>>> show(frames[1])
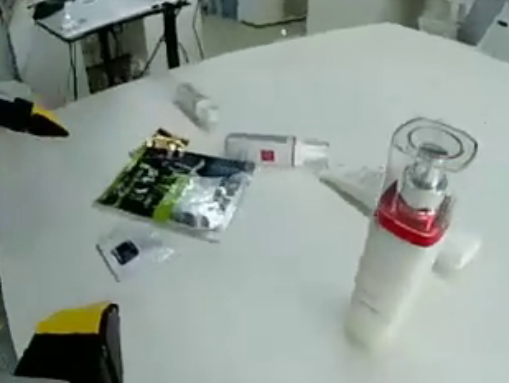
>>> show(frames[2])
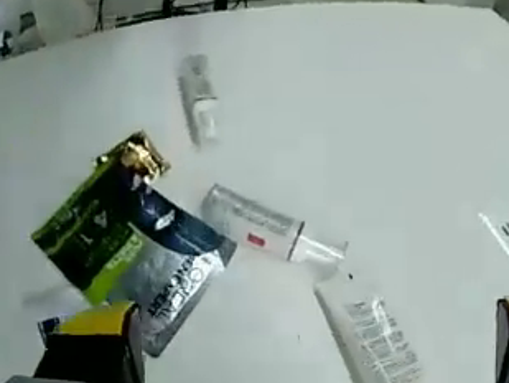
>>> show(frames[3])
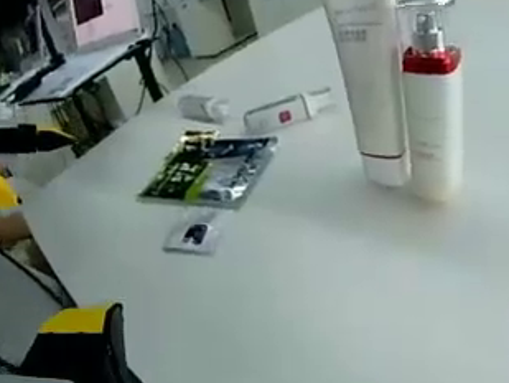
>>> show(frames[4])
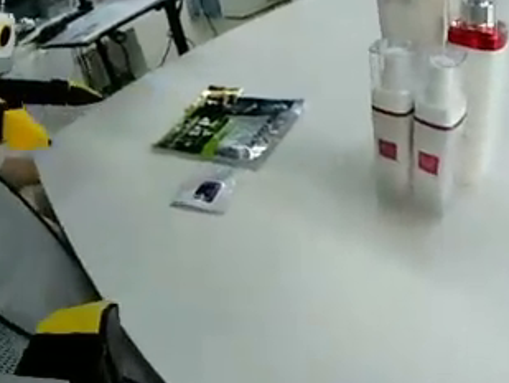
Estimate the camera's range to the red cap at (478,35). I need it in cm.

16.3 centimeters

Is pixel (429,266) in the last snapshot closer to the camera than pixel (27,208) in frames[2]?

Yes

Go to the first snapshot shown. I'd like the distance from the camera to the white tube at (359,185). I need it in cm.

35.8 centimeters

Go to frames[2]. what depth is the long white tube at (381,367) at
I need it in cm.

22.3 centimeters

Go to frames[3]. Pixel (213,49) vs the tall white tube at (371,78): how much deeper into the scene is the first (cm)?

357.5 centimeters

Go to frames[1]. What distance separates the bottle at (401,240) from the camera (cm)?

16.7 centimeters

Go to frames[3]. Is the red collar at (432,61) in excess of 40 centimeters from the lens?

No

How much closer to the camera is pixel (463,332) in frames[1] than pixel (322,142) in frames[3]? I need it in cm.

16.3 centimeters

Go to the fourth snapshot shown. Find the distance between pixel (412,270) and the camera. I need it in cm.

21.0 centimeters

